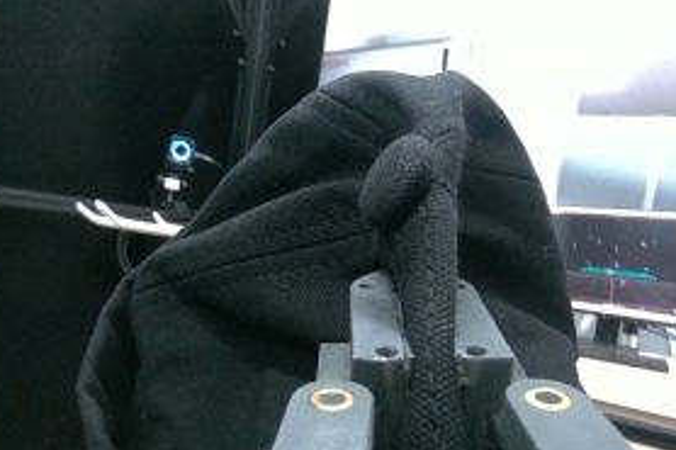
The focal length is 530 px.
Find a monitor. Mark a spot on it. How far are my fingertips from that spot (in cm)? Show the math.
Where the fingertips would meet: at (402, 322), depth ~ 11.2 cm
Monitor: at (643, 256), depth ~ 163.8 cm
Ahead = object depth - fingertip depth = 163.8 - 11.2 = 152.6 cm
Right of the fingertips ~ 87.4 cm
Down from the fingertips ~ -9.2 cm
Distance = sqrt(ahead**2 + right**2 + down**2) = sqrt(152.6**2 + 87.4**2 + (-9.2)**2) = 176.1 cm
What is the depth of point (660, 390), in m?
1.293
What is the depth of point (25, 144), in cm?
118.2
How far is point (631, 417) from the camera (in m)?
1.081
